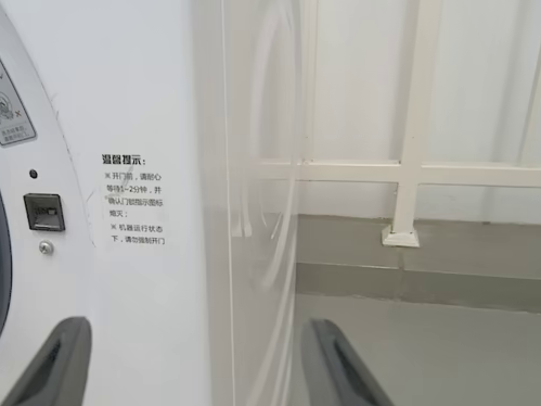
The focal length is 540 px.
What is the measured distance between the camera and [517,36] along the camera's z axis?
1.056m

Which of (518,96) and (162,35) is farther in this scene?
(518,96)

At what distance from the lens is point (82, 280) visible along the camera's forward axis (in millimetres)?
291

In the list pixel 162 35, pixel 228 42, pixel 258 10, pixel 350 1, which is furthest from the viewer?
pixel 350 1

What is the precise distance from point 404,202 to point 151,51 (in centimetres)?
94.5

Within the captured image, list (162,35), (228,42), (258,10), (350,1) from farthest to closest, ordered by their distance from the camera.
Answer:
(350,1), (258,10), (228,42), (162,35)

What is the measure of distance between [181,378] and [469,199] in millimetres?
1057

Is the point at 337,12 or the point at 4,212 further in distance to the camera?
the point at 337,12

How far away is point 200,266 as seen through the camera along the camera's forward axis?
259mm

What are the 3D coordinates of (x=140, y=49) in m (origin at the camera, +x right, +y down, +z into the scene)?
(-0.055, -0.065, 0.224)

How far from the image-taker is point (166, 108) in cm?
23.1

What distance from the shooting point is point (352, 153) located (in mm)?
1133

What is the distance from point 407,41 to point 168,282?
2.978ft

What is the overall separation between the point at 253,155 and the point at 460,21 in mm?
849

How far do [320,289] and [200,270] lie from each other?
2.792 feet

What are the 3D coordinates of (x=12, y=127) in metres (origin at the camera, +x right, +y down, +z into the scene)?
(-0.135, -0.040, 0.265)

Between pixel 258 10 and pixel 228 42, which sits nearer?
pixel 228 42

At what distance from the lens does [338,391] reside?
0.080 meters

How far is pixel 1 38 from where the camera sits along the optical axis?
9.69 inches

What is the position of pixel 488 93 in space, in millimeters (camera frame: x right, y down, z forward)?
(405, -202, 1095)

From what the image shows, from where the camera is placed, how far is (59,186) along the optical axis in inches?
10.76

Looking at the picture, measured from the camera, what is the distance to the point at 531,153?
1097 millimetres

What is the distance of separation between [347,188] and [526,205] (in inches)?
14.67
